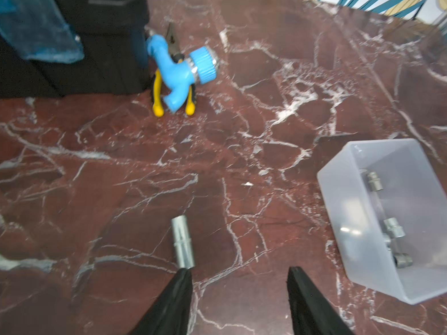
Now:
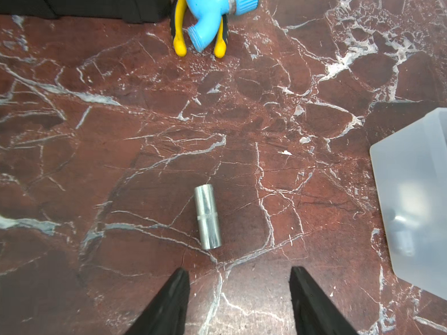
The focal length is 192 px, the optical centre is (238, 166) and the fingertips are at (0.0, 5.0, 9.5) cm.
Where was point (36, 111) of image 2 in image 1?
[41, 169]
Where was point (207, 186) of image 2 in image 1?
[181, 217]
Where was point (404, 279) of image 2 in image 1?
[359, 283]
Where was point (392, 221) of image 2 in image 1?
[339, 232]
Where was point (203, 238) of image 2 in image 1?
[179, 261]
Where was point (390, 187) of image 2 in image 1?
[334, 204]
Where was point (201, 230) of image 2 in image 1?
[177, 254]
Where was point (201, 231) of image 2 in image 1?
[177, 255]
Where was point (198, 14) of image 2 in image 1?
[171, 86]
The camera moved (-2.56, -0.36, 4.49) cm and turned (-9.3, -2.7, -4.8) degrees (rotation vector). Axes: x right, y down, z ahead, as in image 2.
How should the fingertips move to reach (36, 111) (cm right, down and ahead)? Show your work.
Match in image 1: (41, 169)
Lens distortion: small
Corrected for the turn = (41, 169) rotated by (9.3, 2.7, 4.8) degrees = (57, 122)
Disparity in x = 57 - 36 = 21 px
Pixels from centre = 57 - 238 = -181 px
Depth = (focal length · move right - pixels from centre · move ahead) / disparity = (192 · (-2.56) - (-181) · 4.49) / 21 = (-491.52 - (-812.69)) / 21 = 321.17 / 21 = 15.3 cm
Right of the camera ≈ -16.1 cm
Down from the camera ≈ -4.1 cm
From the fingertips = (right, down, depth) - fingertips = (-16.1, -4.1, 15.3) - (0.0, 5.0, 9.5) = (-16.1, -9.1, 5.8) cm
Between the fingers? no
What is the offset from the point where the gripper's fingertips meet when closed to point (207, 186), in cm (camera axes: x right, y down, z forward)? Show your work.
Match in image 1: (181, 217)
Lens distortion: small
Corrected for the turn = (181, 217) rotated by (9.3, 2.7, 4.8) degrees = (189, 180)
Disparity in x = 189 - 207 = -18 px
Pixels from centre = 189 - 238 = -49 px
Depth = (focal length · move right - pixels from centre · move ahead) / disparity = (192 · (-2.56) - (-49) · 4.49) / (-18) = (-491.52 - (-220.01)) / (-18) = -271.51 / (-18) = 15.1 cm
Right of the camera = (x - centre x) · depth / focal length = (207 - 238) · 15.1 / 192 = -2.4 cm
Down from the camera = (y - centre y) · depth / focal length = (186 - 166) · 15.1 / 192 = 1.6 cm
From the fingertips = (right, down, depth) - fingertips = (-2.4, 1.6, 15.1) - (0.0, 5.0, 9.5) = (-2.4, -3.4, 5.6) cm
Between the fingers? no
